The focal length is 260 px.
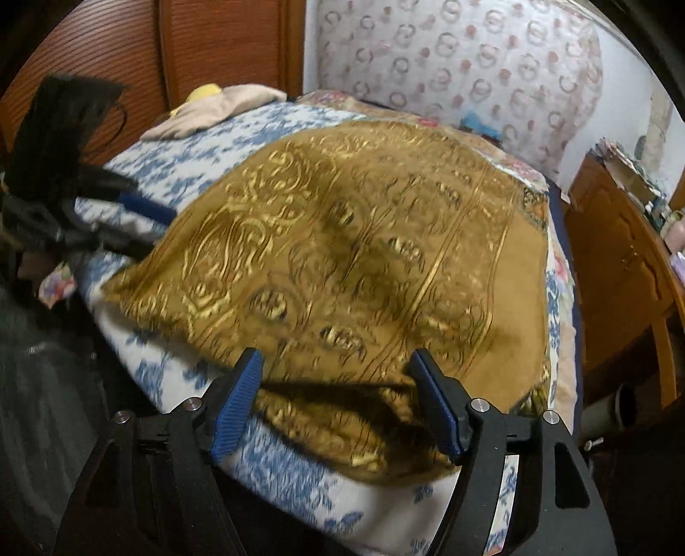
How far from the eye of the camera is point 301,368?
0.110m

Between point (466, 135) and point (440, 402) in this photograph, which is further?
point (466, 135)

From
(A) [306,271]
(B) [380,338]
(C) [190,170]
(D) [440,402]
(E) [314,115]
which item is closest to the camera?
(D) [440,402]

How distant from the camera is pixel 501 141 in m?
1.421

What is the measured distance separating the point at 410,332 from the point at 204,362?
10.8 cm

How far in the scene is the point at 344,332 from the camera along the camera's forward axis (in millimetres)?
119

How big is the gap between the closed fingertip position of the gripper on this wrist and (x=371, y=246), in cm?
5.8

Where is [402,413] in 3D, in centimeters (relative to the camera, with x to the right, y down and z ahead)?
(2.8, 5.5, 9.9)

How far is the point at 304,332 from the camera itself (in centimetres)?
11.9

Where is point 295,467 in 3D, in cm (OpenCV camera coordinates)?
(-1.8, 8.4, 9.9)

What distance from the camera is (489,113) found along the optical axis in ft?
4.621

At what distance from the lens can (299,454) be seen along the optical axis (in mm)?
103

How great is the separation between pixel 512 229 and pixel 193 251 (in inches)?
8.94

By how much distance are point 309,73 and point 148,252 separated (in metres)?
2.492

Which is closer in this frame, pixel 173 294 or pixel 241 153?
pixel 173 294

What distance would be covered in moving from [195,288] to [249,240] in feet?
0.136

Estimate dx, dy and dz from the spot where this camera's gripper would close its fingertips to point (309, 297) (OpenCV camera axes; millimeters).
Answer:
(-14, -30, 1)

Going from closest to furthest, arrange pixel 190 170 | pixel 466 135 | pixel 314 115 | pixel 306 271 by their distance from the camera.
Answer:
pixel 306 271, pixel 190 170, pixel 314 115, pixel 466 135

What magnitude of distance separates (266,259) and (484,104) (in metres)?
2.132

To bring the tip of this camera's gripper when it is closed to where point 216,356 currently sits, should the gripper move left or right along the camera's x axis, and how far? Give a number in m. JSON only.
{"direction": "left", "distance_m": 0.058}

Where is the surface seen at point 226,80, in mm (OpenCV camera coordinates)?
(-488, -914, 852)

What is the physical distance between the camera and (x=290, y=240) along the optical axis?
0.486ft

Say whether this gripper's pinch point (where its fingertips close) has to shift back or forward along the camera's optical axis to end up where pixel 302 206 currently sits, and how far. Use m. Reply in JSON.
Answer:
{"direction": "forward", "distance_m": 0.030}

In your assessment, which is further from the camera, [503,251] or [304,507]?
[503,251]

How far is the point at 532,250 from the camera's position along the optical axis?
16.2 centimetres

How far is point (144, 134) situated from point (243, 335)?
0.513 metres

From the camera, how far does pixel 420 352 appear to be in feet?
0.340
